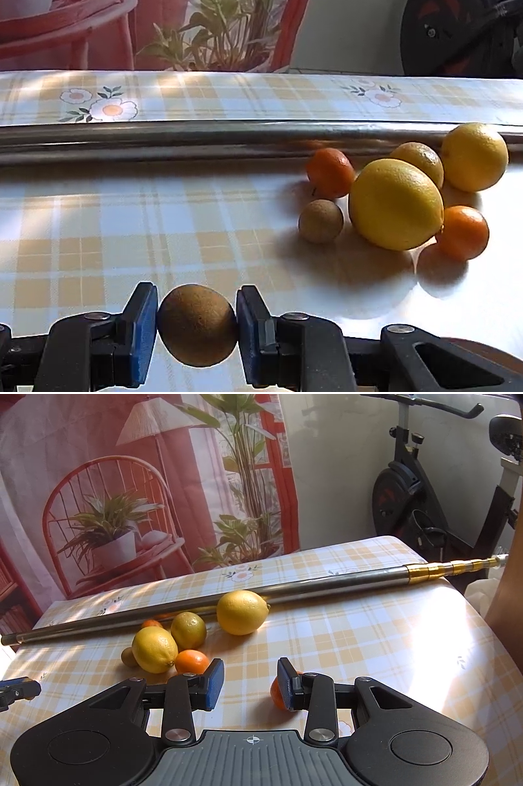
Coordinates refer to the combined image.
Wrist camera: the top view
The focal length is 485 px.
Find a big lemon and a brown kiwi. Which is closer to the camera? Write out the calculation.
Big lemon: at (395, 204), depth ≈ 26.9 cm
Brown kiwi: at (198, 325), depth ≈ 13.3 cm
Comparison: 13.3 < 26.9
Closer to the camera: brown kiwi
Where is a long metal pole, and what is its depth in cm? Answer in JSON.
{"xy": [74, 138], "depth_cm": 31.3}
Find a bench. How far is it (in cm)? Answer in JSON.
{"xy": [10, 221], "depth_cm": 28.0}
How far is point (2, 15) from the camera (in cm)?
55.6
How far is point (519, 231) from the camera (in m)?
0.321
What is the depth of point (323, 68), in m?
1.549
